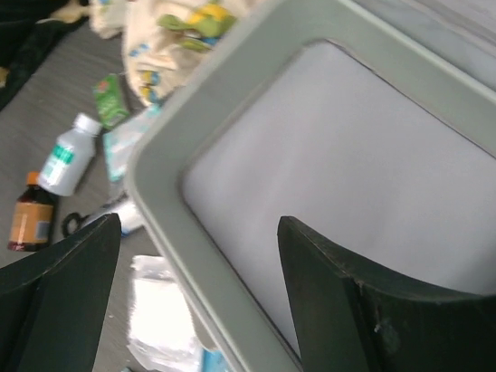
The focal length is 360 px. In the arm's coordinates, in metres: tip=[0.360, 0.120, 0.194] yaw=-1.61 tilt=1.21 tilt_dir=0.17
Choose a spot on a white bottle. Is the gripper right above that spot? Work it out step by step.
White bottle: at (68, 160)
Where the gripper would land: (297, 252)
Offset right in the image: about -0.254 m
Offset up in the image: about 0.113 m
Image right, in the arm's axes = (cos(yaw), sin(yaw)) = (cos(-1.61), sin(-1.61)) = (-0.039, -0.999)
Image up, in the arm's axes = (-sin(yaw), cos(yaw)) = (0.999, -0.039)
Move = offset right * image right + offset up * image up = -0.254 * (-0.039, -0.999) + 0.113 * (0.999, -0.039) = (0.123, 0.249) m
Target = tip + move = (0.360, 0.120) + (0.123, 0.249) = (0.483, 0.369) m
Distance to move = sqrt(0.123^2 + 0.249^2) = 0.278 m
Lined up (within 0.02 m)? 0.278 >= 0.02, so no
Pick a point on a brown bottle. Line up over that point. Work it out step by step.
Brown bottle: at (32, 228)
Where the gripper would land: (297, 252)
Offset right in the image: about -0.315 m
Offset up in the image: about 0.039 m
Image right, in the arm's axes = (cos(yaw), sin(yaw)) = (cos(-1.61), sin(-1.61)) = (-0.039, -0.999)
Image up, in the arm's axes = (-sin(yaw), cos(yaw)) = (0.999, -0.039)
Move = offset right * image right + offset up * image up = -0.315 * (-0.039, -0.999) + 0.039 * (0.999, -0.039) = (0.051, 0.313) m
Target = tip + move = (0.360, 0.120) + (0.051, 0.313) = (0.411, 0.433) m
Distance to move = sqrt(0.051^2 + 0.313^2) = 0.317 m
Already lined up (within 0.02 m)? 0.317 >= 0.02, so no
